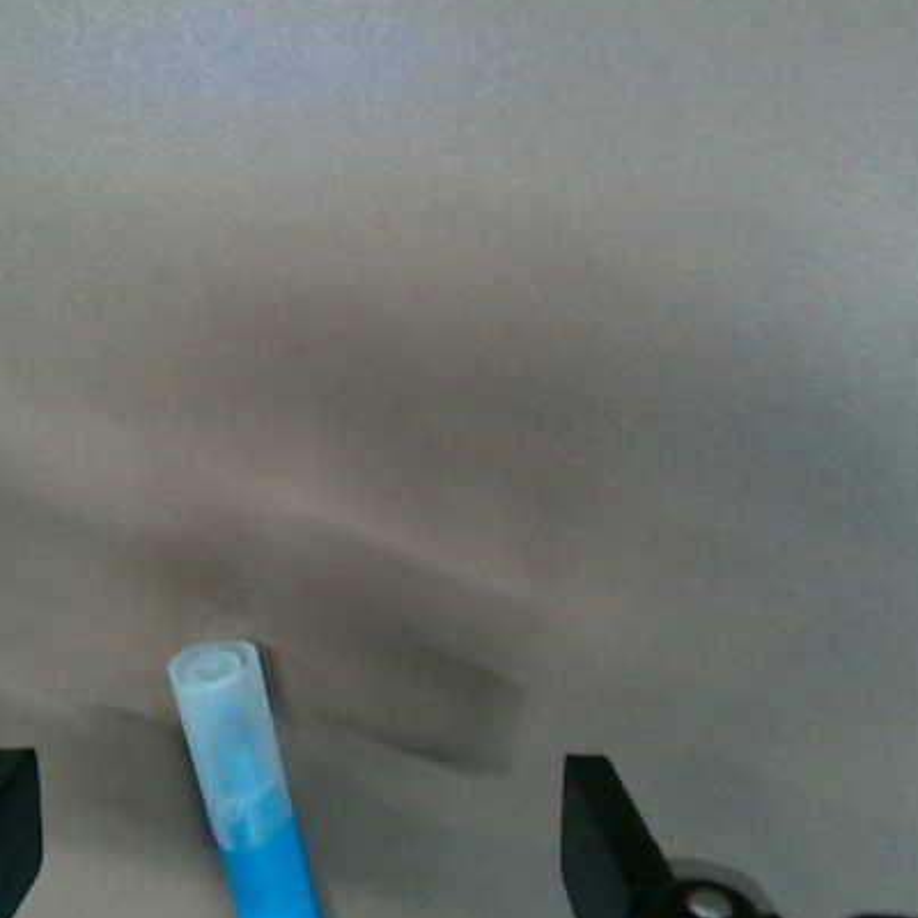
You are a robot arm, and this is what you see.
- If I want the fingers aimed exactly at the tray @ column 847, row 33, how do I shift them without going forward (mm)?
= not visible
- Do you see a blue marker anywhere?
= yes
